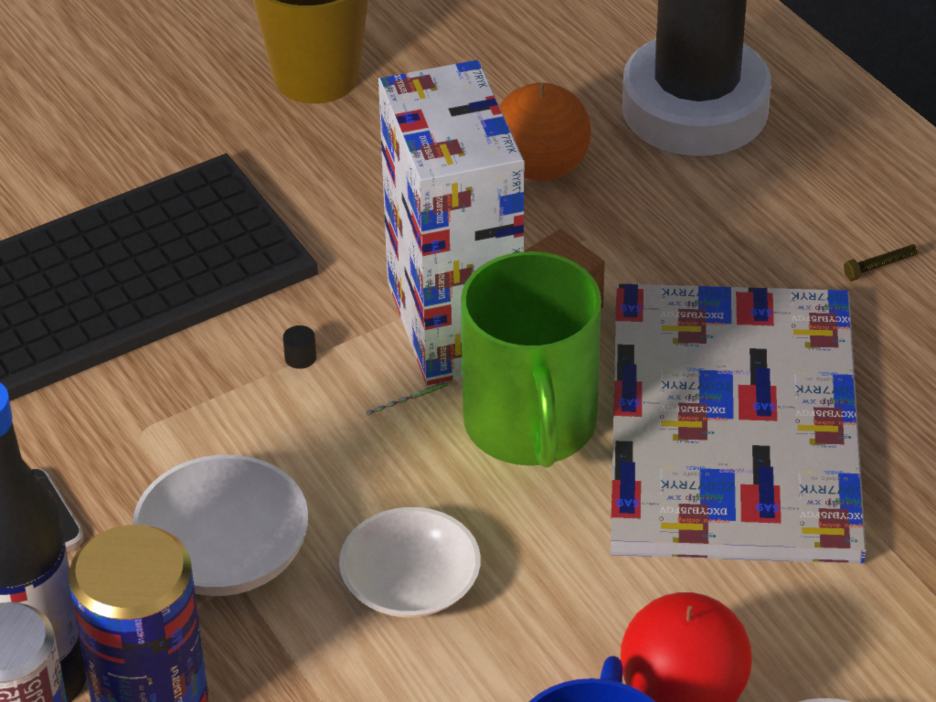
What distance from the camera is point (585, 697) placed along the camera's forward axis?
56.97 inches

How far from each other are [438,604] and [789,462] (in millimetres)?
238

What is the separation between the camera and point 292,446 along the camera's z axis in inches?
65.80

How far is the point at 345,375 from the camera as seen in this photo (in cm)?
171.4

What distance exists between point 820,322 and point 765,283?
0.061m

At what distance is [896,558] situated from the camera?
5.257 ft

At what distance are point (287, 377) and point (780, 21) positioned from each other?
49.8 centimetres

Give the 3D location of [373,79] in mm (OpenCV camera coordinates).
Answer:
(-68, -195, 1923)

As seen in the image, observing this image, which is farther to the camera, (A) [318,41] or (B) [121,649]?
(A) [318,41]

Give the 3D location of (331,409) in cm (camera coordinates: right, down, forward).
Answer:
(-8.6, 3.7, 169.3)

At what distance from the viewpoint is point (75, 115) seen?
189.9cm

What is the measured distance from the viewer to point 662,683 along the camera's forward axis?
1.477m

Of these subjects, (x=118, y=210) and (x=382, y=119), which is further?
(x=118, y=210)

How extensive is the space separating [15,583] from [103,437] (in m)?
0.246

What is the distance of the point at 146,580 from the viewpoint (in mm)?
1438

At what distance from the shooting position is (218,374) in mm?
1717

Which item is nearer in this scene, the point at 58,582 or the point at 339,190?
the point at 58,582
